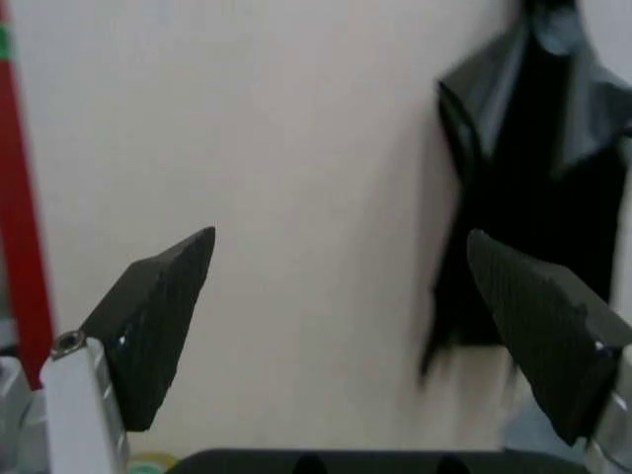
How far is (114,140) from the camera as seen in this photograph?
0.389 m

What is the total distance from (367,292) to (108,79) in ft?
1.266

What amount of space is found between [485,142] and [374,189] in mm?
141

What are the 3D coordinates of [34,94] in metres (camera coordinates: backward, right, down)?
(-0.371, -0.330, -0.127)

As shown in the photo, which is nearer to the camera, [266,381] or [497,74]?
[497,74]

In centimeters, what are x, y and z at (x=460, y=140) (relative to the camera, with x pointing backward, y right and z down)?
(-35.1, 15.9, -8.1)

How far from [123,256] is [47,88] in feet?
0.553

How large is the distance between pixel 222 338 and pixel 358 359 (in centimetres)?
20.2

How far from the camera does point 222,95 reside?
15.25 inches

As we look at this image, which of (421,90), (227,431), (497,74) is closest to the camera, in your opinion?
(497,74)

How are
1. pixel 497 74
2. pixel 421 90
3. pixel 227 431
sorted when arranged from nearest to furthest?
pixel 497 74 → pixel 421 90 → pixel 227 431

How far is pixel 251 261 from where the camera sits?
0.436 m

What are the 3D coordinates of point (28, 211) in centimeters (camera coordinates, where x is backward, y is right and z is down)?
(-51.5, -46.9, -3.3)

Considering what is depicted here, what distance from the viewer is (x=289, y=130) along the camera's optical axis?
1.321ft

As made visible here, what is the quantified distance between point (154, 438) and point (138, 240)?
9.45 inches

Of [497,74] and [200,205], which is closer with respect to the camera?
[497,74]

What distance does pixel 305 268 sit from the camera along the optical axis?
0.445 m

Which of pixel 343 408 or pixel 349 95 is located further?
pixel 343 408

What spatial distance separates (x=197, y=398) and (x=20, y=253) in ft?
1.189

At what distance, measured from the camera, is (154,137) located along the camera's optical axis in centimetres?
39.2

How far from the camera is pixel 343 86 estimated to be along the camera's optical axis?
396 mm

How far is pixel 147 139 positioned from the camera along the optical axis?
0.392m

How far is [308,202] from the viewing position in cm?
42.5
